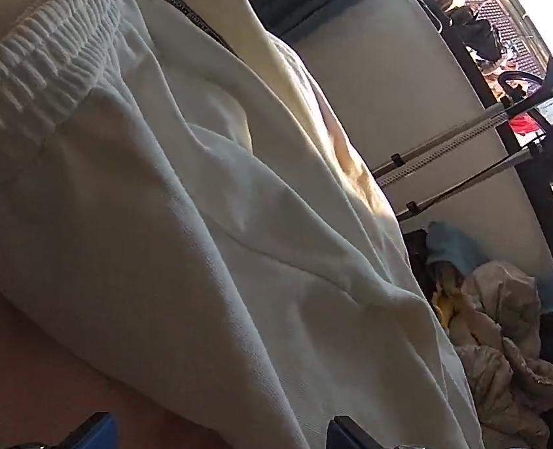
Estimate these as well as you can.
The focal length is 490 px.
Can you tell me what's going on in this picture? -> A pale garment with a gathered, ribbed band fills much of a tilted close-up view, with metal rails and heaps of other fabric in the background.
How far back from the lens is the point at (29, 74)? Roughly is fine. -> The camera's distance to the point at (29, 74) comes out to 0.16 metres.
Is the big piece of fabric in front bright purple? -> No, it's pale, greyish white.
The point at (514, 248) vs the ribbed elastic waistband located at (69, 45): is the first one farther from the camera? -> yep
How much farther from the viewer is the point at (447, 221) than the point at (99, 336)? Roughly is fine. -> Taking the point at (99, 336) as the reference, the point at (447, 221) is farther away by 1.49 metres.
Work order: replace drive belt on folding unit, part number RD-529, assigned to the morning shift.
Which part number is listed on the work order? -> RD-529
